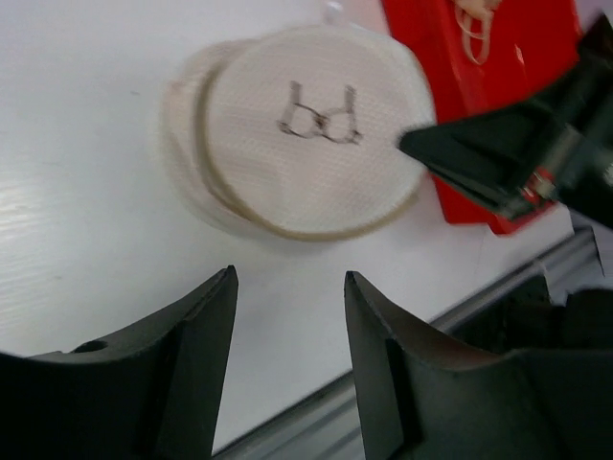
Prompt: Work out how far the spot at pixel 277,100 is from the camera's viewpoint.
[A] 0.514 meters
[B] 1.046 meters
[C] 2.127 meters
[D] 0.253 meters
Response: D

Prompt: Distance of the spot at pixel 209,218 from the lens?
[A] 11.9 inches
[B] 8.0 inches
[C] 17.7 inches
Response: A

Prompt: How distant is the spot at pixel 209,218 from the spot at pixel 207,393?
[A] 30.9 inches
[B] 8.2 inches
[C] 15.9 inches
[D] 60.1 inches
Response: B

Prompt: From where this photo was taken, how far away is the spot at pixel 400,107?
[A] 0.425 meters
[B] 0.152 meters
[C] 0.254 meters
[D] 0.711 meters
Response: C

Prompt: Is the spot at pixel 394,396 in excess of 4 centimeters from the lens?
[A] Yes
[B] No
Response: A

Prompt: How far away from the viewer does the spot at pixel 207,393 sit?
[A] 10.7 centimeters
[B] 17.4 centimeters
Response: A

